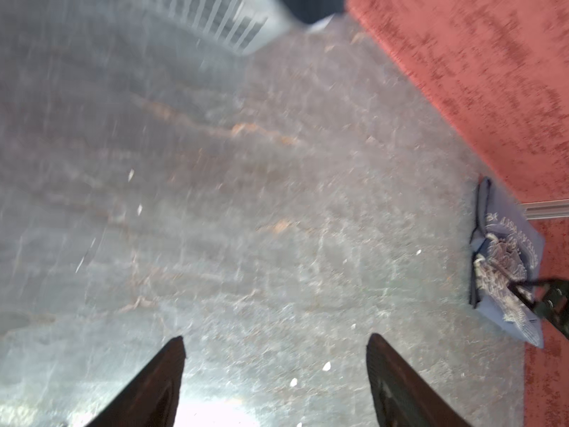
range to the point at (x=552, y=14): 341 millimeters.
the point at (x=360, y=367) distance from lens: 322 millimeters.
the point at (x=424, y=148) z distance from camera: 460 millimeters.
